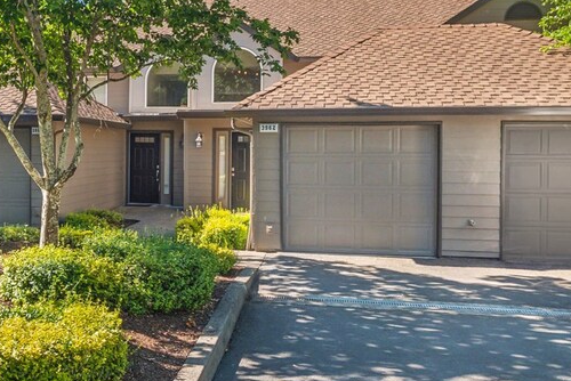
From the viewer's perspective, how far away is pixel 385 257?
35.0ft

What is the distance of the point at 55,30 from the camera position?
7024mm

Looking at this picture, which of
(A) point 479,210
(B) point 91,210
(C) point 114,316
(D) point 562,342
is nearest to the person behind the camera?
(C) point 114,316

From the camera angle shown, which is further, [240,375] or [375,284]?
[375,284]

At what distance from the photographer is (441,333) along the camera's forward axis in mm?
6550

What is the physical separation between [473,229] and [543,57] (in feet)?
11.8

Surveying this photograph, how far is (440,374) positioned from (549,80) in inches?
280

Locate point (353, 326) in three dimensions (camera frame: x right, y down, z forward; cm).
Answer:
(70, 146, 664)

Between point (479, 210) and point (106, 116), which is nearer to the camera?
point (479, 210)

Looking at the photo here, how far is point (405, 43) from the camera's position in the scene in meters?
12.2

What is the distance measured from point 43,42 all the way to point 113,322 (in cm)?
476

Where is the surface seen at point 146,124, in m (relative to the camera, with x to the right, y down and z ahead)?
(-4.10, -1.94, 16.68)

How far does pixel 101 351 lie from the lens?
13.2 feet

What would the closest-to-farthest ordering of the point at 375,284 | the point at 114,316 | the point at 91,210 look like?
the point at 114,316, the point at 375,284, the point at 91,210

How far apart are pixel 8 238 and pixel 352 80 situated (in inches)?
262

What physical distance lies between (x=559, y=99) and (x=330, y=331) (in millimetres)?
6146

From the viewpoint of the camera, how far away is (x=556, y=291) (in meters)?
8.60

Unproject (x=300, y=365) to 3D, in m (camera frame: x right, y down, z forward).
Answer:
(0.11, 1.56, 5.45)

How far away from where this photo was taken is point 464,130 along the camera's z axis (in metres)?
10.4

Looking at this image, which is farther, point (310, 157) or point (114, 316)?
point (310, 157)

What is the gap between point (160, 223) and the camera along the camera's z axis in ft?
45.8

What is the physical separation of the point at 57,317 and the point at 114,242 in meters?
1.99

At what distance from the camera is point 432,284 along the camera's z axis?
8758 mm
